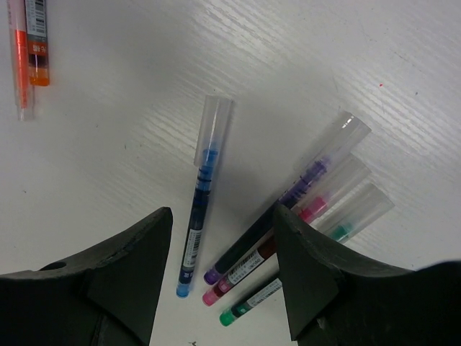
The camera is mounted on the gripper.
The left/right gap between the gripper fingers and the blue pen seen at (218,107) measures 0.2 cm to the left.
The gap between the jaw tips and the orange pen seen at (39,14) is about 15.0 cm.
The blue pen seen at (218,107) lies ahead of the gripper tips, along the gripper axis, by 5.2 cm.
